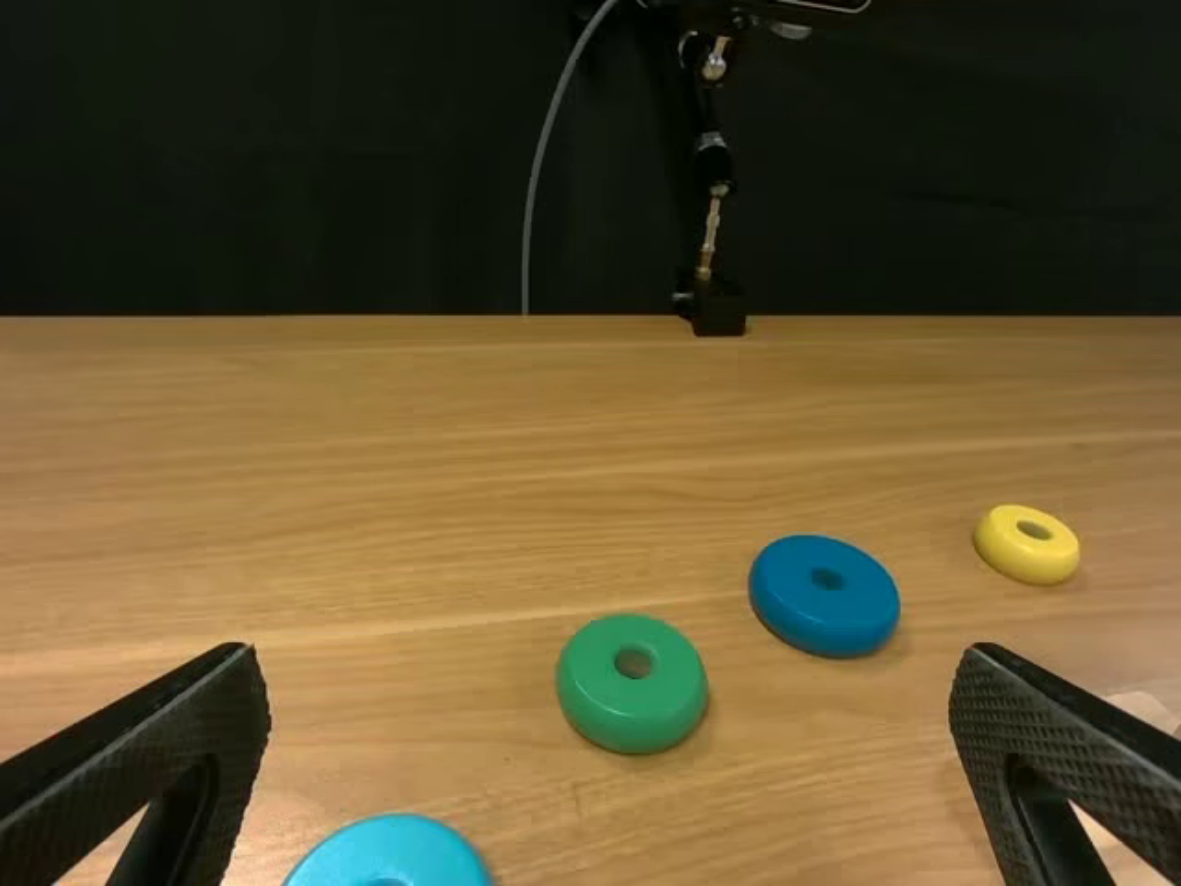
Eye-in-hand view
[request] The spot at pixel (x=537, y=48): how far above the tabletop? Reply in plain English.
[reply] Relative to the tabletop, the height of the spot at pixel (x=537, y=48) is 0.200 meters.
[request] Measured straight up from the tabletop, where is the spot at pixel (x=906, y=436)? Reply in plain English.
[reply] The spot at pixel (x=906, y=436) is 0.000 meters above the tabletop.
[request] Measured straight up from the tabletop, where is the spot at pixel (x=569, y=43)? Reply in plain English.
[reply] Measured up from the tabletop, the spot at pixel (x=569, y=43) is at 0.206 meters.
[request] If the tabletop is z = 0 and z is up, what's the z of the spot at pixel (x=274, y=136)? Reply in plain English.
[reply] The spot at pixel (x=274, y=136) is 0.123 meters above the tabletop.
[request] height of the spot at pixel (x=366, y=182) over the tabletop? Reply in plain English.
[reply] The spot at pixel (x=366, y=182) is 0.091 meters above the tabletop.
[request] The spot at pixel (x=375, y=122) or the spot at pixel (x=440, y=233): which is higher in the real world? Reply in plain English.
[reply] The one that's higher is the spot at pixel (x=375, y=122).
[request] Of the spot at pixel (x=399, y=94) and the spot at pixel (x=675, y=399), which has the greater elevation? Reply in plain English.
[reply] The one that's higher is the spot at pixel (x=399, y=94).
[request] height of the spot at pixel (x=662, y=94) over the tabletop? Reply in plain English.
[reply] Relative to the tabletop, the height of the spot at pixel (x=662, y=94) is 0.175 meters.
